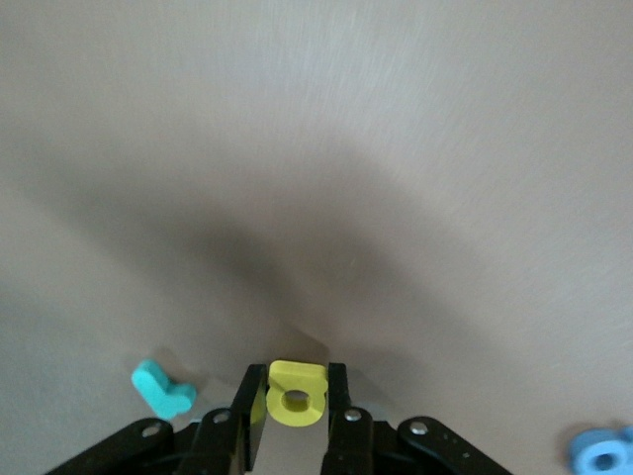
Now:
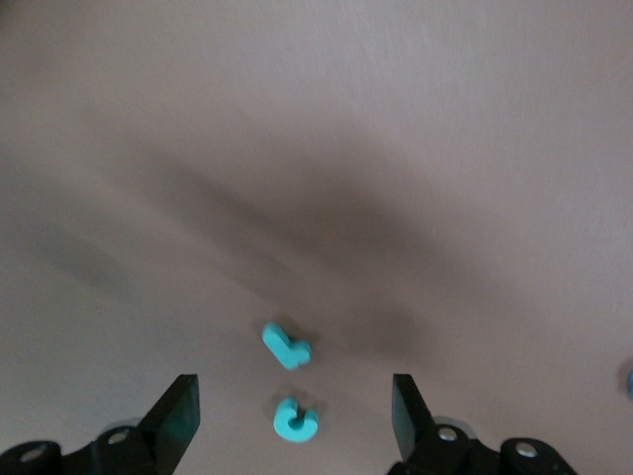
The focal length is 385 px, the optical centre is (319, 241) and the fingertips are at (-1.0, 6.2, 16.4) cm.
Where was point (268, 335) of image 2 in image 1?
[139, 375]
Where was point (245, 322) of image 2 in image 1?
[115, 357]
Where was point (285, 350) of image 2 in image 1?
[159, 395]
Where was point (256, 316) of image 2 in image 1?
[131, 350]
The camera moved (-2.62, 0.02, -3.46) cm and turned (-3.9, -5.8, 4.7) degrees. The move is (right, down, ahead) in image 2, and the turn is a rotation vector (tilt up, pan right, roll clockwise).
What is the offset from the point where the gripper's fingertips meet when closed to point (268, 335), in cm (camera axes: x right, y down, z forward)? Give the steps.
Same point in image 1: (139, 375)
Lens distortion: small
Without the rotation = (139, 375) rotated by (3.9, 5.8, -4.7) degrees = (197, 354)
Shift in x = 197 - 268 = -71 px
Pixels from centre = 197 - 319 = -122 px
Depth = (focal length · move right - pixels from centre · move ahead) / shift = (385 · (-2.62) - (-122) · (-3.46)) / (-71) = (-1008.7 - 422.12) / (-71) = -1430.82 / (-71) = 20.2 cm
Right of the camera = (x - centre x) · depth / focal length = (268 - 319) · 20.2 / 385 = -2.7 cm
Down from the camera = (y - centre y) · depth / focal length = (335 - 241) · 20.2 / 385 = 4.9 cm
From the fingertips = (right, down, depth) - fingertips = (-2.7, 4.9, 20.2) - (-1.0, 6.2, 16.4) = (-1.7, -1.3, 3.8) cm
Between the fingers? no
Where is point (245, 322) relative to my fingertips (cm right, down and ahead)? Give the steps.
Same point in image 1: (115, 357)
Lens distortion: small
Without the rotation = (115, 357) rotated by (3.9, 5.8, -4.7) degrees = (174, 338)
Shift in x = 174 - 245 = -71 px
Pixels from centre = 174 - 319 = -145 px
Depth = (focal length · move right - pixels from centre · move ahead) / shift = (385 · (-2.62) - (-145) · (-3.46)) / (-71) = (-1008.7 - 501.7) / (-71) = -1510.4 / (-71) = 21.3 cm
Right of the camera = (x - centre x) · depth / focal length = (245 - 319) · 21.3 / 385 = -4.1 cm
Down from the camera = (y - centre y) · depth / focal length = (322 - 241) · 21.3 / 385 = 4.5 cm
From the fingertips = (right, down, depth) - fingertips = (-4.1, 4.5, 21.3) - (-1.0, 6.2, 16.4) = (-3.1, -1.7, 4.9) cm
Between the fingers? no
